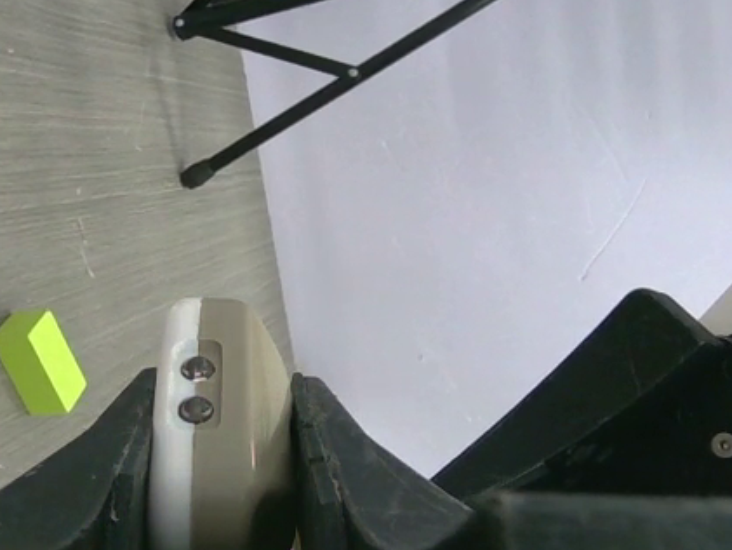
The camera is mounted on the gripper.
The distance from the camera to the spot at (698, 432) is 18.8 cm.
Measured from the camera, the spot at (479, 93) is 80.0 cm away.
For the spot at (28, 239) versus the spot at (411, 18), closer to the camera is the spot at (28, 239).
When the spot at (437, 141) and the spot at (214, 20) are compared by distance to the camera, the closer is the spot at (214, 20).
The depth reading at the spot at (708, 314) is 20.7 cm.
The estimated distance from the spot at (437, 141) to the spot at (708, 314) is 62.2 cm.
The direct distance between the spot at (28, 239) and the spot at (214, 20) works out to 29.4 cm.
